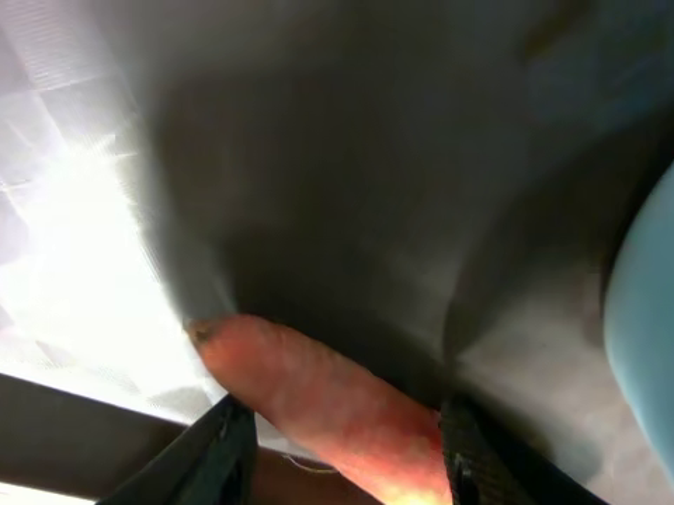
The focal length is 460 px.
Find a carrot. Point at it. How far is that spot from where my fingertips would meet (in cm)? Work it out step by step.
Where the fingertips would meet: pixel (338, 415), depth ≈ 9.5 cm
Carrot: pixel (341, 413), depth ≈ 9.0 cm
Ahead = object depth - fingertip depth = 9.0 - 9.5 = -0.5 cm
Right of the fingertips ≈ 0.1 cm
Down from the fingertips ≈ -0.2 cm
Total distance = sqrt(ahead^2 + right^2 + down^2) = sqrt((-0.5)^2 + 0.1^2 + (-0.2)^2) = 0.5 cm
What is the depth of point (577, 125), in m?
0.082
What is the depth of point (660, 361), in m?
0.078
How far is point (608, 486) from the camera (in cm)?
14.6
